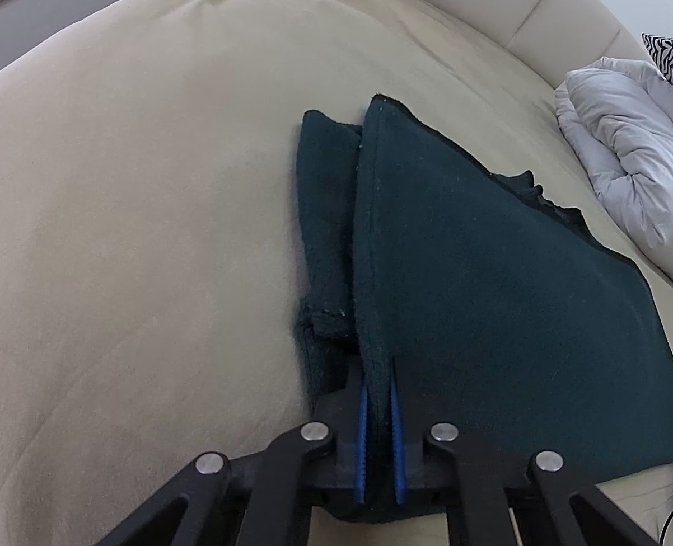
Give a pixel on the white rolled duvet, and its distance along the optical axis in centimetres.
(649, 180), 41 centimeters
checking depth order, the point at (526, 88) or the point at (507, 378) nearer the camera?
the point at (507, 378)
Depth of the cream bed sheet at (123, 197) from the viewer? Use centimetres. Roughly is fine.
approximately 13 centimeters
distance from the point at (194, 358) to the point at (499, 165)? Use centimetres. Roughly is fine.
approximately 34 centimeters
